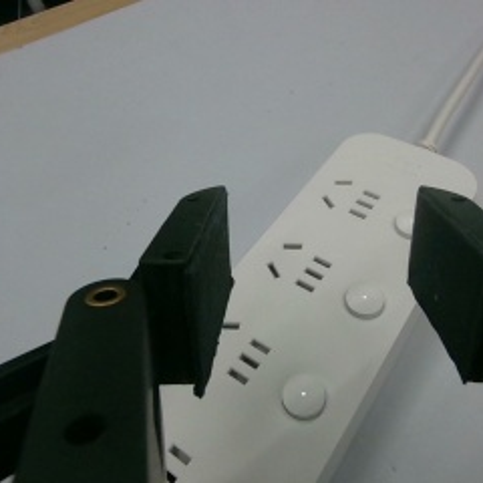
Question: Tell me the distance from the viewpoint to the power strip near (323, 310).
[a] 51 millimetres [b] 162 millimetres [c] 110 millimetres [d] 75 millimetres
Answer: b

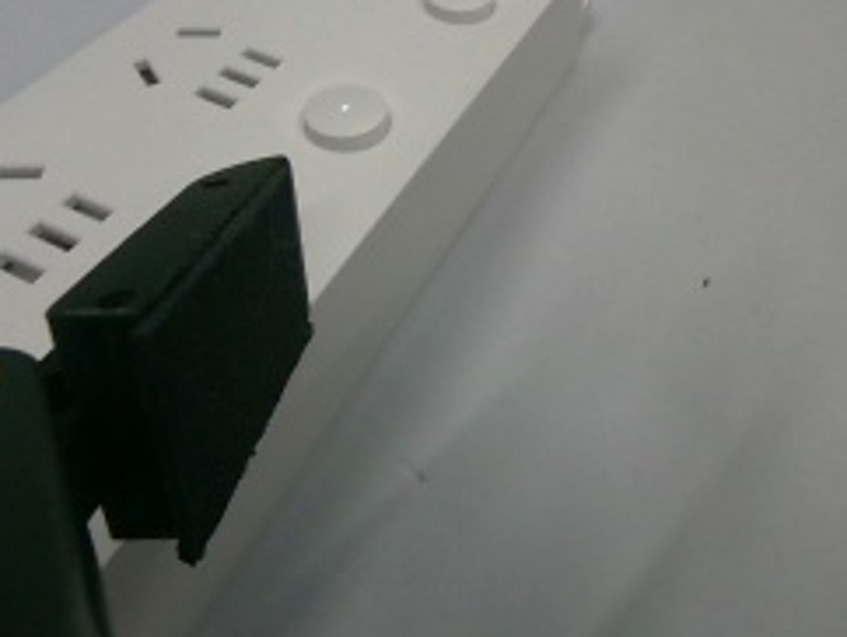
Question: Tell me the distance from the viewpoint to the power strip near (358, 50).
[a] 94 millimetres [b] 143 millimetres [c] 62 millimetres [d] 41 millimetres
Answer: b

